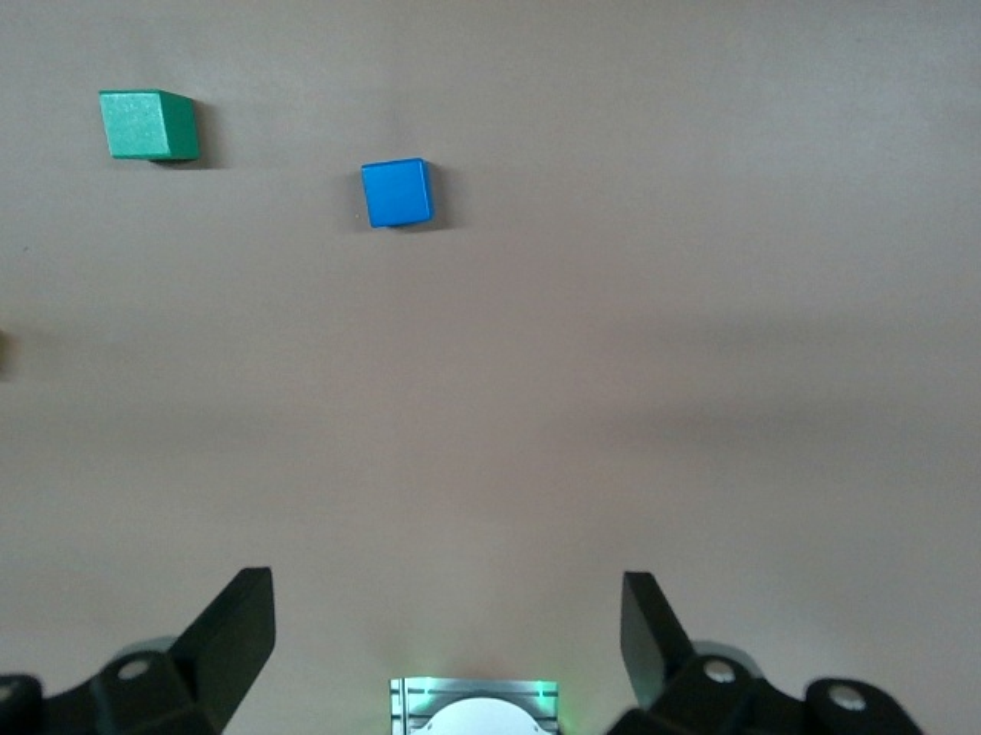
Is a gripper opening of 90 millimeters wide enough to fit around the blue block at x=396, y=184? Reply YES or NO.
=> YES.
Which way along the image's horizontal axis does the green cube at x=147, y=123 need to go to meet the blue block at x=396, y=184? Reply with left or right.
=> Right.
